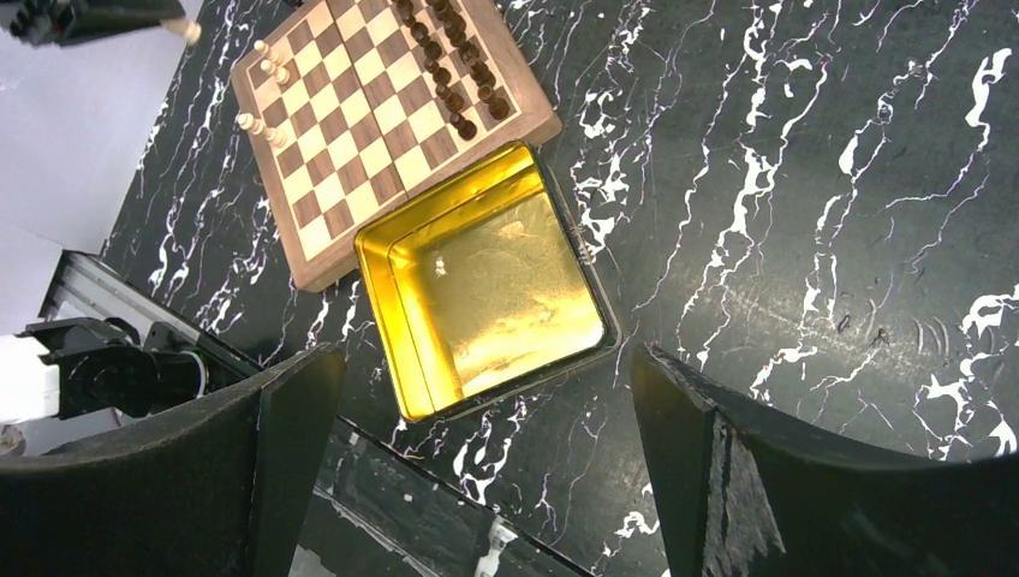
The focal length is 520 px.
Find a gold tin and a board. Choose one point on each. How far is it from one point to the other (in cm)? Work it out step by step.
Gold tin: pixel (489, 307), depth ≈ 43.6 cm
Board: pixel (373, 147), depth ≈ 48.0 cm
Offset in the image plane ≈ 18.3 cm
Depth offset = 48.0 - 43.6 = 4.4 cm
Distance = √(offset in the image plane² + depth offset²) = √(18.3² + 4.4²) = 18.8 cm
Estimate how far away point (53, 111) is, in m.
0.624
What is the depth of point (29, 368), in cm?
40.1
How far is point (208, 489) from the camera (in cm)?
8.3
